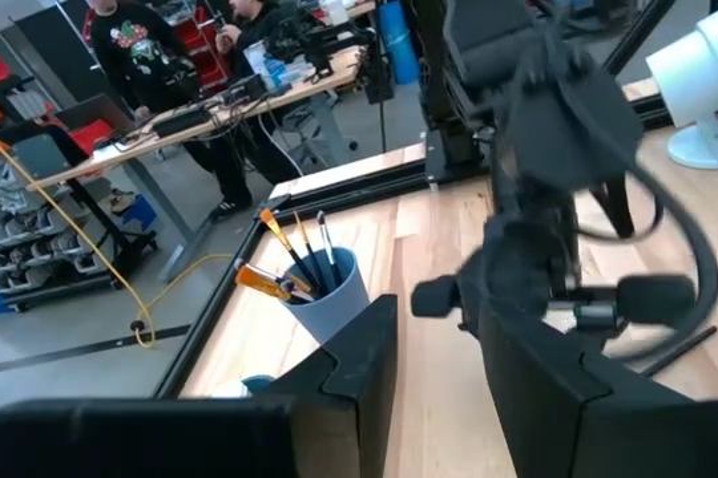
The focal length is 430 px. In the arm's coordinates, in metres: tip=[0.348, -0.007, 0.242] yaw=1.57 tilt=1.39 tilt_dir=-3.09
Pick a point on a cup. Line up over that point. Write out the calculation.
Cup: at (325, 314)
Where the gripper would land: below the image
Gap right in the image ≈ -0.127 m
Gap up in the image ≈ 0.209 m
Image right, in the arm's axes = (cos(yaw), sin(yaw)) = (cos(1.57), sin(1.57)) = (0.001, 1.000)
Image up, in the arm's axes = (-sin(yaw), cos(yaw)) = (-1.000, 0.001)
Move = gap right × image right + gap up × image up = -0.127 × (0.001, 1.000) + 0.209 × (-1.000, 0.001) = (-0.209, -0.127) m
New position = tip + move = (0.348, -0.007) + (-0.209, -0.127) = (0.139, -0.134) m
Length of the move = √((-0.209)² + (-0.127)²) = 0.245 m
Lined up already (within 0.02 m)? 0.245 ≥ 0.02, so no
